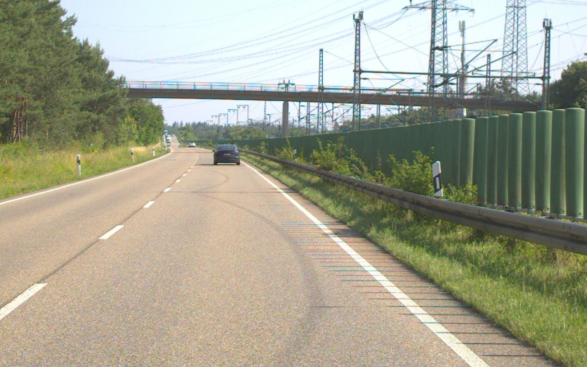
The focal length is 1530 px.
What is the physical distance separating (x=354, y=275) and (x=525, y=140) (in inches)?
133

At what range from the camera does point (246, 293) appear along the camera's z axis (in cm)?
1544

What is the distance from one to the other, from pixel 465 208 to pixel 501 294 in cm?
769

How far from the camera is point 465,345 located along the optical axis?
11706 mm

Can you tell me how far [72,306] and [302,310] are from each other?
2.12 m

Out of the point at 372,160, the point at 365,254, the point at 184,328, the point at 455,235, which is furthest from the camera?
the point at 372,160

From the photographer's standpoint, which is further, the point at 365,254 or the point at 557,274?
the point at 365,254

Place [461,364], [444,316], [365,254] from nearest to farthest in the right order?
[461,364]
[444,316]
[365,254]

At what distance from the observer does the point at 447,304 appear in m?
14.6

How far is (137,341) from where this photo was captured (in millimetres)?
11726

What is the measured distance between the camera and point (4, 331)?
12.2 meters

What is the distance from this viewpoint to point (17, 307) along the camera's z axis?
13.9m

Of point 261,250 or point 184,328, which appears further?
point 261,250

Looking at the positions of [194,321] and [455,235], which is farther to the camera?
[455,235]

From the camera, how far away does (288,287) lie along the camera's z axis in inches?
634

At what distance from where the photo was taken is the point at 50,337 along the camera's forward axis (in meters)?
11.9

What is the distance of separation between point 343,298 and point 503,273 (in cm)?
259

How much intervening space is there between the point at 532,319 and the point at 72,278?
6168 mm

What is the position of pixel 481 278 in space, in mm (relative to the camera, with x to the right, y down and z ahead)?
(1973, 986, 16139)

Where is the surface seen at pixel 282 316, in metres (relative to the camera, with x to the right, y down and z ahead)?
(-0.09, 1.16, 13.51)

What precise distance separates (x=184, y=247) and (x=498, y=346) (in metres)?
10.8

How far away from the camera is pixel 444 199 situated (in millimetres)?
23783

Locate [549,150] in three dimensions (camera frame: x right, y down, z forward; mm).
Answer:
(3132, -400, 18774)
